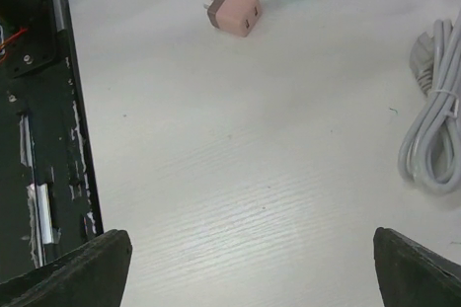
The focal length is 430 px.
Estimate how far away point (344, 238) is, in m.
0.37
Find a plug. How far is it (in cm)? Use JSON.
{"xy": [233, 12], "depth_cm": 45.2}
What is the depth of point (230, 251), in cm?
39.0
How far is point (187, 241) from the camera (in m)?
0.40
